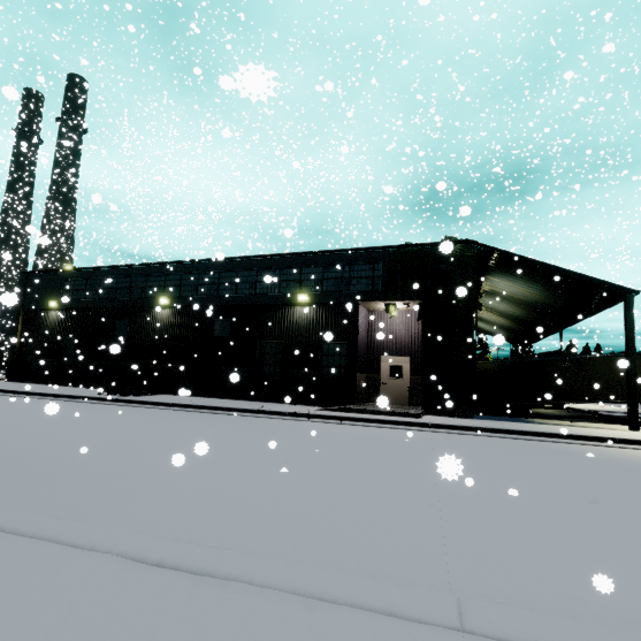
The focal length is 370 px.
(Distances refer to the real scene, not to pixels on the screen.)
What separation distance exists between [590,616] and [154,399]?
17.6m

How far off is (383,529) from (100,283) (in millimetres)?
25801

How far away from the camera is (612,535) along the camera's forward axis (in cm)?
435

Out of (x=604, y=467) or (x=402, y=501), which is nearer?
(x=402, y=501)

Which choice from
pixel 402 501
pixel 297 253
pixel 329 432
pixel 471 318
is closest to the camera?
pixel 402 501

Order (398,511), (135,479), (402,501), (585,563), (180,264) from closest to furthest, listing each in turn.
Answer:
1. (585,563)
2. (398,511)
3. (402,501)
4. (135,479)
5. (180,264)

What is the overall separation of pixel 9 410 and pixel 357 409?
42.3 feet

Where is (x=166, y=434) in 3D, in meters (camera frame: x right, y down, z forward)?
(-4.14, 3.08, 9.77)

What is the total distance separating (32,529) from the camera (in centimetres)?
311

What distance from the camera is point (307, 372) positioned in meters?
18.5

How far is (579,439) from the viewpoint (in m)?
11.9

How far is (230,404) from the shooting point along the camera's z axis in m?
16.7

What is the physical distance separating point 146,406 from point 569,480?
15355 millimetres

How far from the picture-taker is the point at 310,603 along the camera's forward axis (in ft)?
7.62

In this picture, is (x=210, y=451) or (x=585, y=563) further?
(x=210, y=451)

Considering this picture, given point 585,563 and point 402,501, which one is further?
point 402,501

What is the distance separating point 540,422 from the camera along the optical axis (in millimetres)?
15234

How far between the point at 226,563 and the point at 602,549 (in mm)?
4073

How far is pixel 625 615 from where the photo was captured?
9.13ft

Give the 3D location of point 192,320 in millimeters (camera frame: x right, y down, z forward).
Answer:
(-7398, 43, 21341)

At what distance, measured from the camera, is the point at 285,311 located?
19.4 meters

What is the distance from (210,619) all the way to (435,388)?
15.4 metres

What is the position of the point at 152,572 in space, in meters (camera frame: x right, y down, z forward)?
(-1.22, 1.84, 2.60)
